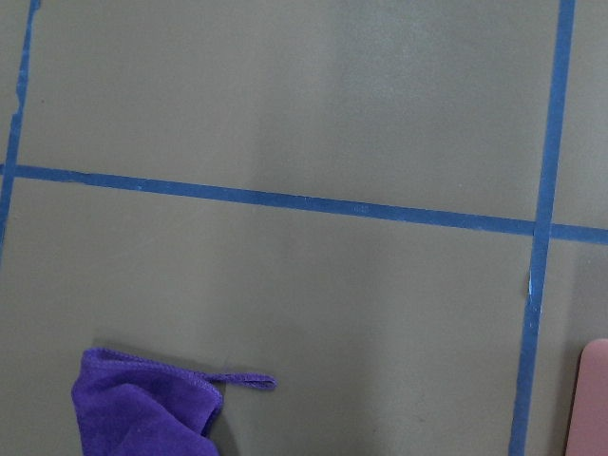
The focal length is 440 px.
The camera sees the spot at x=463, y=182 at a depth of 30.1 cm.
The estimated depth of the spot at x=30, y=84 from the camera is 35.2 cm.
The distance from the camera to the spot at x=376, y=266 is 30.7 cm.
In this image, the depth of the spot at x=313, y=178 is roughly 31.6 cm.
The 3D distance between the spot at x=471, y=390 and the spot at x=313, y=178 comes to 18.1 cm.
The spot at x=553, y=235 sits 29.2 cm from the camera.
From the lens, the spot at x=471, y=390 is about 29.5 cm away.
